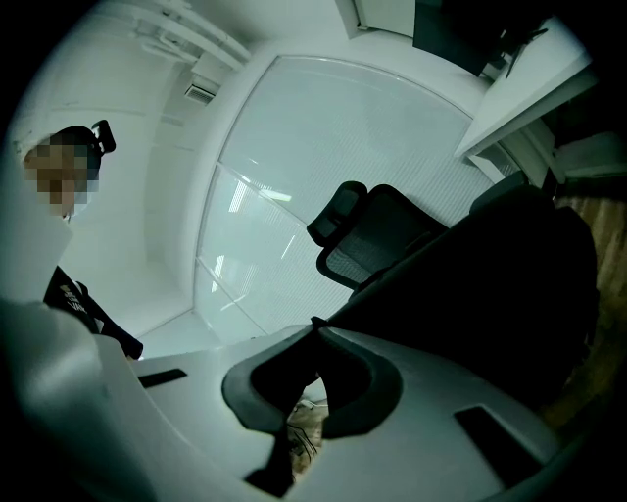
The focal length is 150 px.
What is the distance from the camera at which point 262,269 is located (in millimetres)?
1297

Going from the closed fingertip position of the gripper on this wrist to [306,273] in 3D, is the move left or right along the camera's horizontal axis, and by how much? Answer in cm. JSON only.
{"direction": "left", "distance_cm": 6.0}

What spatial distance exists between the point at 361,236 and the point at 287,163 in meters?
0.79

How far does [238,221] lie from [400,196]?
4.317ft

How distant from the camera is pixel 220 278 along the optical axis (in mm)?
1603

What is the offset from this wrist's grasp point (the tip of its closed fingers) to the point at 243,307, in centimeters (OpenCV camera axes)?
(-79.9, 55.4, 142.6)

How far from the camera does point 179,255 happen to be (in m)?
1.96

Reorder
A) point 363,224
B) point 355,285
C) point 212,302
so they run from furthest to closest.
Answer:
point 212,302 → point 363,224 → point 355,285

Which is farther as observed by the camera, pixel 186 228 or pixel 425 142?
pixel 186 228

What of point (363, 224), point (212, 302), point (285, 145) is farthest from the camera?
point (212, 302)

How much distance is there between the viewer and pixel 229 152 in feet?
3.90

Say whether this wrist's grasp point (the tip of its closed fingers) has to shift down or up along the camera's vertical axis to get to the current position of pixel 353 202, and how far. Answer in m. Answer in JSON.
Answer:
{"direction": "up", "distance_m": 0.315}

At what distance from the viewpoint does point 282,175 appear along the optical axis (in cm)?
103.8

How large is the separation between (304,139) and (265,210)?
620mm

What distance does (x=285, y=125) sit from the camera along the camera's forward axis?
36.74 inches

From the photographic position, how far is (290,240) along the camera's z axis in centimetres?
112.3

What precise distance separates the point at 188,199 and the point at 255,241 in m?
1.35

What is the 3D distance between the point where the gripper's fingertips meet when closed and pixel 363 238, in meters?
0.67

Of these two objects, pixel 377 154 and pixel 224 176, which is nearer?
pixel 377 154

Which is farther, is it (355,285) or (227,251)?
(227,251)

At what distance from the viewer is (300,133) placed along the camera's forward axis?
2.994 ft

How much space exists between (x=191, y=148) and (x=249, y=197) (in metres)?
1.39

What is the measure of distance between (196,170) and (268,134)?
3.874 ft

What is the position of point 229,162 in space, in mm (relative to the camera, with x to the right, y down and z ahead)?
(-838, -901, 1213)

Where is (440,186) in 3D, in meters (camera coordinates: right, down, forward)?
(0.741, -0.395, 0.679)

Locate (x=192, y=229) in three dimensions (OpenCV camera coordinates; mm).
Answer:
(-1629, -316, 1641)

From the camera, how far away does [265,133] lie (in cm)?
100.9
